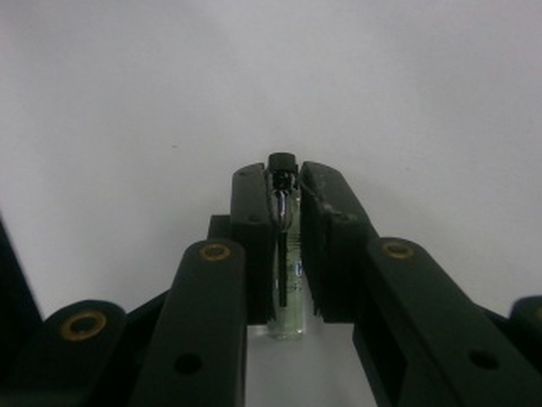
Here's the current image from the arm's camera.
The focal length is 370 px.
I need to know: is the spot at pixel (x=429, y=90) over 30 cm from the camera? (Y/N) N.
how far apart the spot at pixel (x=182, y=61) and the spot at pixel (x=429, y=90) Approximately 8.1 cm.
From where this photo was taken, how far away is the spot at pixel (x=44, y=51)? Approximately 13.7 cm.
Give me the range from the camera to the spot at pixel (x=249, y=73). Approximately 12.2 cm.
